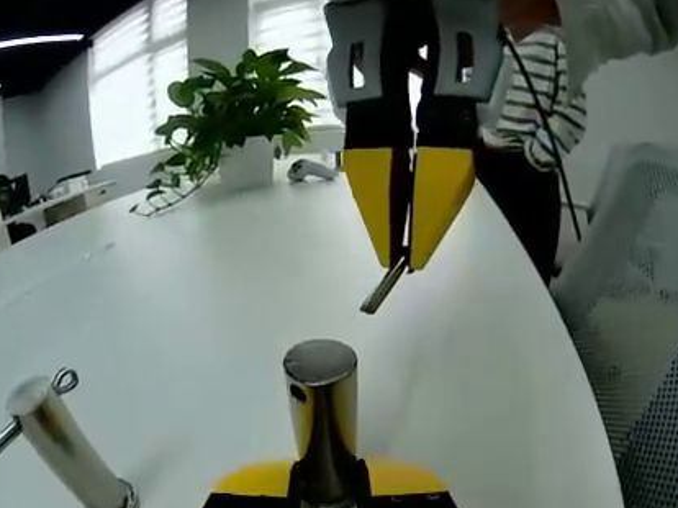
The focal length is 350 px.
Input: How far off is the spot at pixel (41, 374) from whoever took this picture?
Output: Maybe 6.6 inches.
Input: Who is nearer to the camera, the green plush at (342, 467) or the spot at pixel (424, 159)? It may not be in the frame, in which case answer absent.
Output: absent
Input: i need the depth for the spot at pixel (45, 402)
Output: It's roughly 2.7 inches from the lens.
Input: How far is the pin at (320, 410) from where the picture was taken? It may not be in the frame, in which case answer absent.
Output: That's 3.3 inches.
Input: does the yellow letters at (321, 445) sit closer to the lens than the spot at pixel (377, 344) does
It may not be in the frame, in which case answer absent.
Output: absent
